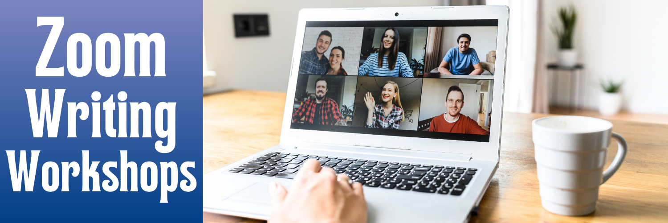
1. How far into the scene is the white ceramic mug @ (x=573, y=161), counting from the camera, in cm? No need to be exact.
Its depth is about 66 centimetres.
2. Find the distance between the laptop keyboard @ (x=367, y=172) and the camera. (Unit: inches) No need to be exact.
Its depth is about 32 inches.
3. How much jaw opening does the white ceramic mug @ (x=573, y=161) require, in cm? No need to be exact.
10 centimetres
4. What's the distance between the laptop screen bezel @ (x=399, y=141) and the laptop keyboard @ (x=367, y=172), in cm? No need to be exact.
Roughly 13 centimetres.
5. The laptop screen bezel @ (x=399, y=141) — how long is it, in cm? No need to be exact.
It's 35 centimetres long.
